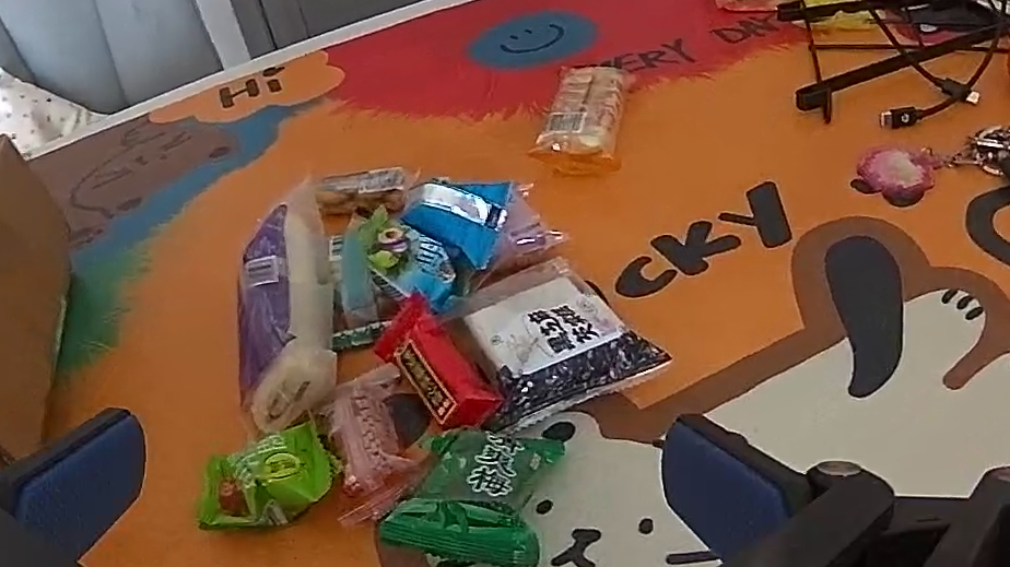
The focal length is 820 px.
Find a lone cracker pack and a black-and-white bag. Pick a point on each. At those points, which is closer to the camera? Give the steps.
Lone cracker pack: pixel (584, 119), depth ≈ 43.1 cm
Black-and-white bag: pixel (556, 349), depth ≈ 29.7 cm
Depths: 29.7 < 43.1
Closer to the camera: black-and-white bag
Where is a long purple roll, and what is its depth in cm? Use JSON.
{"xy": [272, 310], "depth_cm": 34.6}
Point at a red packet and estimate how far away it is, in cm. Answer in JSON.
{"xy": [436, 359], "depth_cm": 31.8}
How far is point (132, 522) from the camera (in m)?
0.32
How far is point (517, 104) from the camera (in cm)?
51.3
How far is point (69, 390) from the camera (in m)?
0.40
